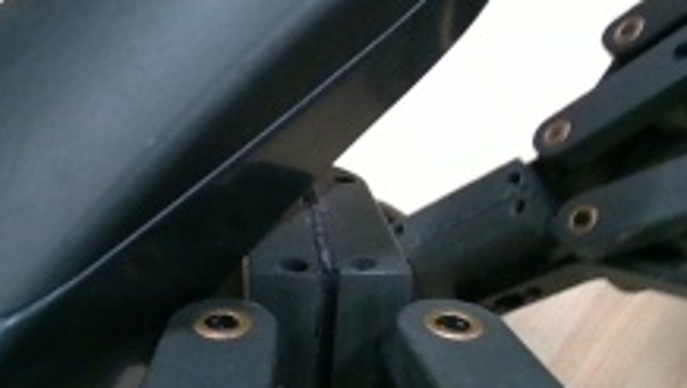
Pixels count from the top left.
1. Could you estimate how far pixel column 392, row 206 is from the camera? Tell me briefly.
Depth: 198 mm.
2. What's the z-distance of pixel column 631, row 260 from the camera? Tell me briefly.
Around 120 mm.
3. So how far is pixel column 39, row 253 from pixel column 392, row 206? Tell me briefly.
Looks like 137 mm.
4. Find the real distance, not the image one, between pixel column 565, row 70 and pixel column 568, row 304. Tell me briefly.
Approximately 94 mm.
